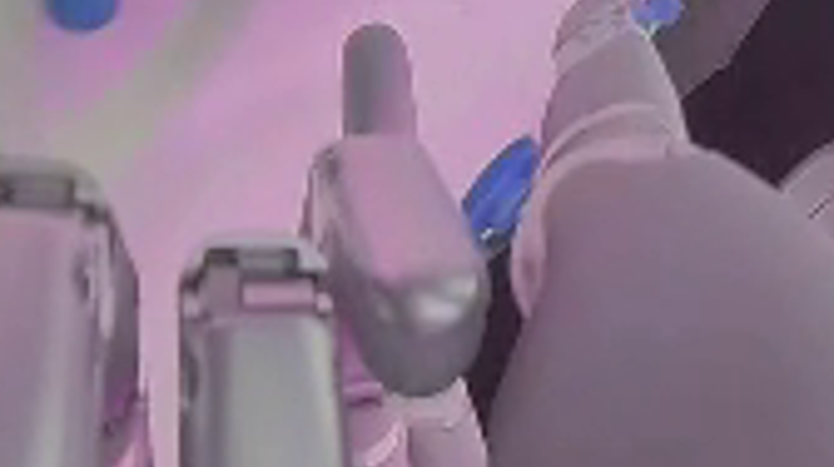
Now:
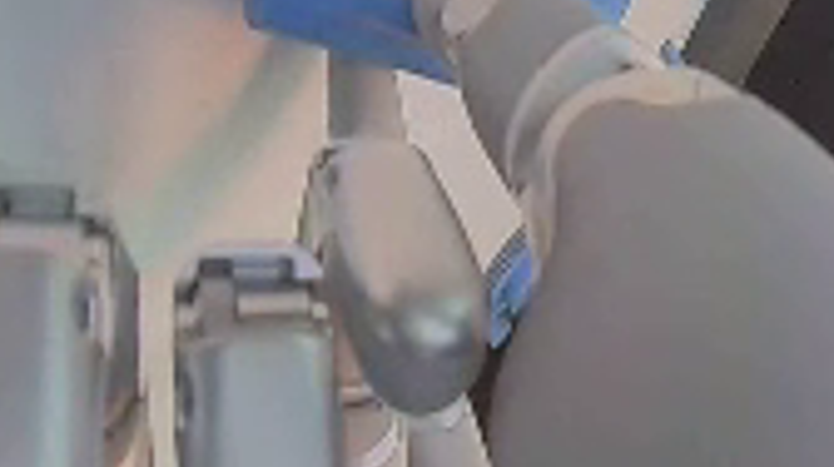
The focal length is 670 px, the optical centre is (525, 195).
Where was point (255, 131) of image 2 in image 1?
out of view
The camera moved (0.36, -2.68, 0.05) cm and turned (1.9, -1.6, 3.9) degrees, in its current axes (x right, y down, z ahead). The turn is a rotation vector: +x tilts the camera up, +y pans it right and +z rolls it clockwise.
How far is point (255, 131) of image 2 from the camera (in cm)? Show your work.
In image 1: out of view, so can't triangulate
Depth ≈ 14.4 cm
